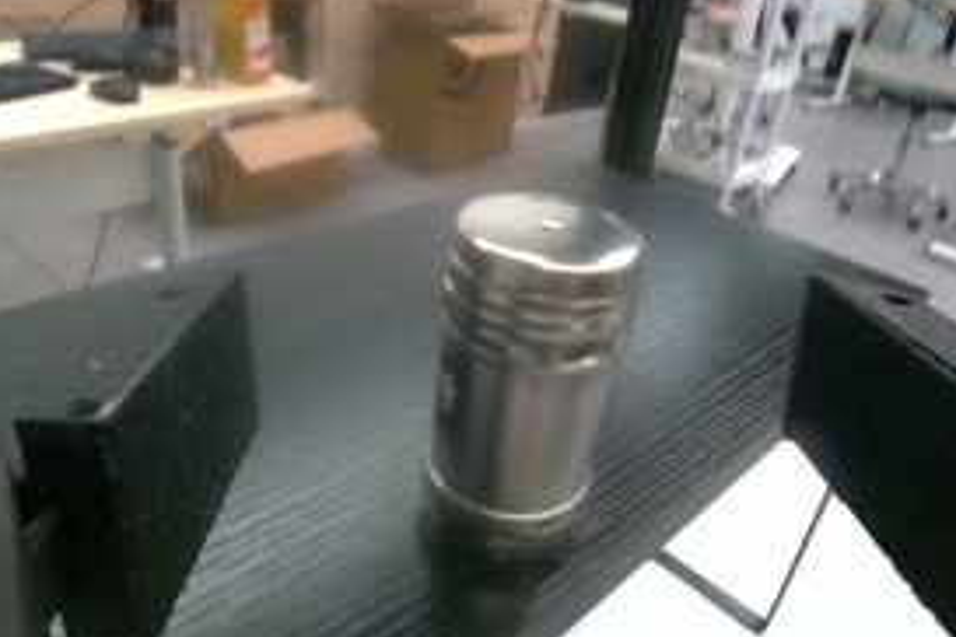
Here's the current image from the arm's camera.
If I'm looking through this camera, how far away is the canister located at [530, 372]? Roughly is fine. roughly 15 cm
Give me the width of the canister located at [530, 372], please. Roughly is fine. roughly 4 cm
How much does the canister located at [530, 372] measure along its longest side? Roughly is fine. roughly 8 cm
